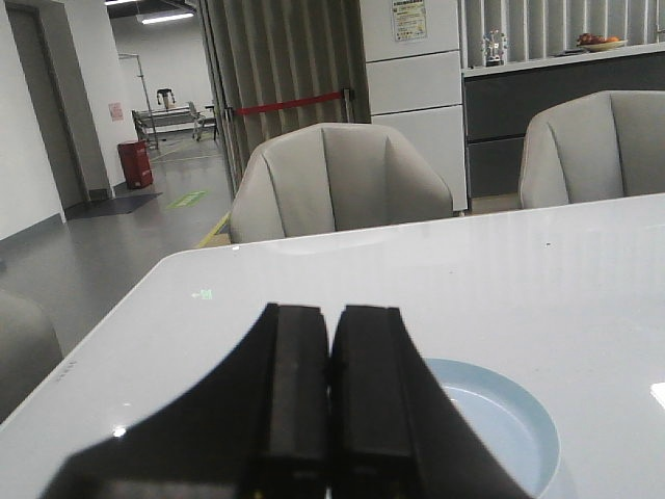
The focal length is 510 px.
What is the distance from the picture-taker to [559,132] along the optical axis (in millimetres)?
1070

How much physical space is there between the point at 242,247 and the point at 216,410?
84.9cm

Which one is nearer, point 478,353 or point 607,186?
point 478,353

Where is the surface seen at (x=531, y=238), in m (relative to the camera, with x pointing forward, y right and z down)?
(0.764, 0.295, 0.018)

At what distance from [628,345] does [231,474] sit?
0.502 metres

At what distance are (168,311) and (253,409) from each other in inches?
25.77

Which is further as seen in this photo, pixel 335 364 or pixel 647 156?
pixel 647 156

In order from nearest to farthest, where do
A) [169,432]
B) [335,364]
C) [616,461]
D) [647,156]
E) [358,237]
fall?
[169,432] → [335,364] → [616,461] → [358,237] → [647,156]

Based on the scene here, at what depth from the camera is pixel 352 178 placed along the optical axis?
1197mm

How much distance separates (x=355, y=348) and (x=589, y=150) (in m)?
1.120

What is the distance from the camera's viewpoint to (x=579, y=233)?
2.496 ft

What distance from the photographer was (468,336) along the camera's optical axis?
0.524m

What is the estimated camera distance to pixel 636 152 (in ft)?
3.493

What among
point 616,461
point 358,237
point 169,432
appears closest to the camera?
point 169,432

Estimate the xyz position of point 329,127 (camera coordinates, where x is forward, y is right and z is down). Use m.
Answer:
(1.242, -0.009, -0.242)

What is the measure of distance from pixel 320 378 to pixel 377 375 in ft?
0.033

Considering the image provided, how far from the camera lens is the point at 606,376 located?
0.432 meters

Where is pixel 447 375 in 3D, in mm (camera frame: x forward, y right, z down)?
(451, 100, 132)

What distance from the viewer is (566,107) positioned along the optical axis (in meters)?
1.102

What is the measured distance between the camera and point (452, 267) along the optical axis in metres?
0.701

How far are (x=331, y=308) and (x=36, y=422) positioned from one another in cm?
32.4

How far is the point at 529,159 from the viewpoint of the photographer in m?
1.045

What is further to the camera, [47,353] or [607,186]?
[607,186]
